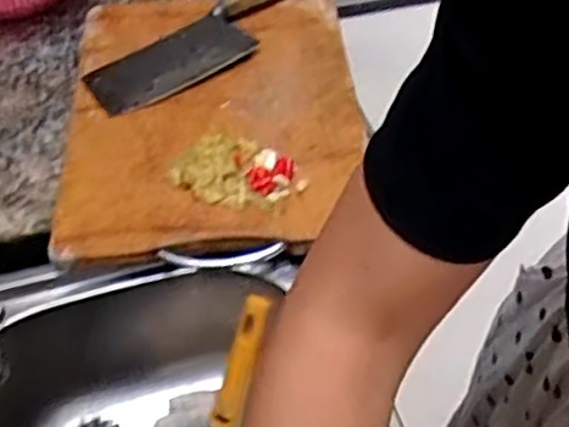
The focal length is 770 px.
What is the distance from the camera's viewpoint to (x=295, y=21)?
874 mm

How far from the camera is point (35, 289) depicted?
673 mm

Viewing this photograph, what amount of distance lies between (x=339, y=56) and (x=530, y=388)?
1.341 feet

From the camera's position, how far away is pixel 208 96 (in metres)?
0.794

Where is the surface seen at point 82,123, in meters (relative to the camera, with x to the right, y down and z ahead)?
(-0.202, -0.089, 0.766)

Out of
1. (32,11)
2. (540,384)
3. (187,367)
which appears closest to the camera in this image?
(540,384)

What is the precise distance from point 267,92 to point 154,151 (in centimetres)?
13.9

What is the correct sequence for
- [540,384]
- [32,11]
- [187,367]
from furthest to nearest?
[32,11], [187,367], [540,384]

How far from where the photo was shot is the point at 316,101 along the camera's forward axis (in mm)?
787

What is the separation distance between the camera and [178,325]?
2.425 ft

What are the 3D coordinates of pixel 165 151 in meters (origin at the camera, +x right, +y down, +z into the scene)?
(-0.114, -0.059, 0.737)

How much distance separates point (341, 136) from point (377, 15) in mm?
1462

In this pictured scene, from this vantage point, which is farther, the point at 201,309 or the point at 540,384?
the point at 201,309

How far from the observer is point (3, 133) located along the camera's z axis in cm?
79.0

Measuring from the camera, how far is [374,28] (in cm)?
211.7

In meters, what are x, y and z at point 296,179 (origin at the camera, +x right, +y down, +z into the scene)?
(0.011, -0.031, 0.705)

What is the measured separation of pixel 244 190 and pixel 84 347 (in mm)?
207

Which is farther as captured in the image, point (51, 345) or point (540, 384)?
point (51, 345)

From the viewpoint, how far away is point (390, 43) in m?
2.114

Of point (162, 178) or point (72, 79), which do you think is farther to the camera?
point (72, 79)

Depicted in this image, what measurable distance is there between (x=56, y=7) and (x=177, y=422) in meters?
0.515

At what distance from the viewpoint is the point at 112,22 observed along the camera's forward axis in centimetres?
87.8

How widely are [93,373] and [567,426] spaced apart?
1.412 feet
